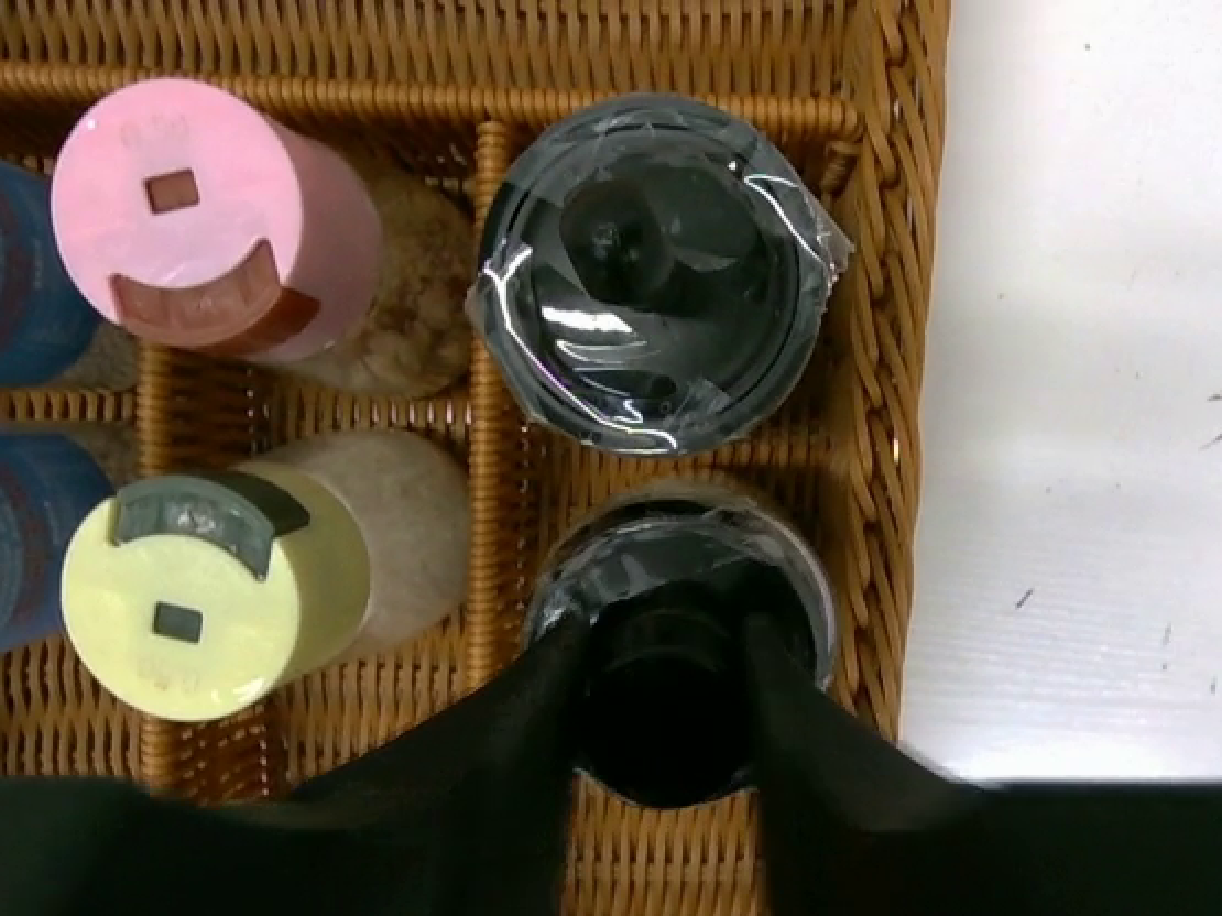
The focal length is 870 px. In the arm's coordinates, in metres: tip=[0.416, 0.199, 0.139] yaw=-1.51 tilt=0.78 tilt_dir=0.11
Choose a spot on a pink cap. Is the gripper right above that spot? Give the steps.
Pink cap: at (216, 232)
Going straight down, the gripper lands at: (663, 633)
Offset right in the image ≈ -0.080 m
Offset up in the image ≈ 0.070 m
Image right, in the arm's axes = (cos(yaw), sin(yaw)) = (cos(-1.51), sin(-1.51)) = (0.061, -0.998)
Image up, in the arm's axes = (-sin(yaw), cos(yaw)) = (0.998, 0.061)
Move = offset right × image right + offset up × image up = -0.080 × (0.061, -0.998) + 0.070 × (0.998, 0.061) = (0.065, 0.084) m
Target = tip + move = (0.416, 0.199) + (0.065, 0.084) = (0.481, 0.283) m
Length of the move = √(0.065² + 0.084²) = 0.106 m
Lined up (within 0.02 m)? 0.106 ≥ 0.02, so no
